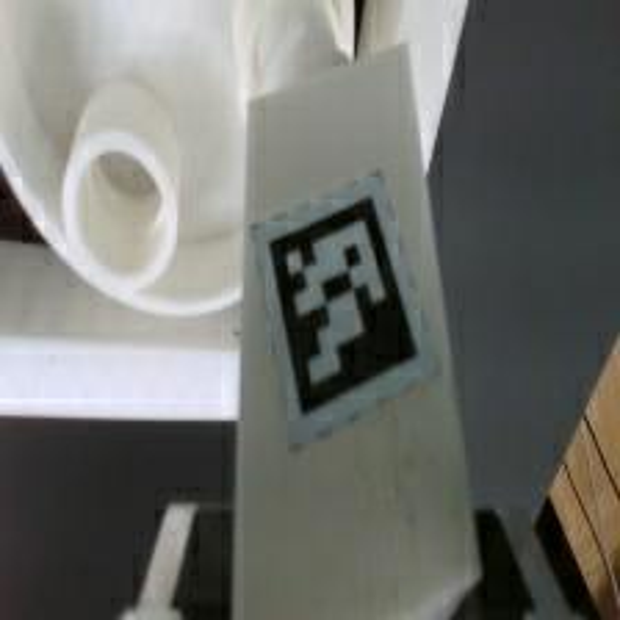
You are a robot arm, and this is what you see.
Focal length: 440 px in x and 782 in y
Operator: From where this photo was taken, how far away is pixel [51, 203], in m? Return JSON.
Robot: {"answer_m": 0.129}
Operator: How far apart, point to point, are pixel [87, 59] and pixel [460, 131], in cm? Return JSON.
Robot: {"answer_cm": 13.8}
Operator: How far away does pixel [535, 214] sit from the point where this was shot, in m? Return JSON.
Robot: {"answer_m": 0.207}
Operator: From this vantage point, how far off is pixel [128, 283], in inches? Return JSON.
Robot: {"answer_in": 5.5}
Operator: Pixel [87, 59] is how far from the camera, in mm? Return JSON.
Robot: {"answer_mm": 133}
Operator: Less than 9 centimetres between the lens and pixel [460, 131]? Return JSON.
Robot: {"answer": false}
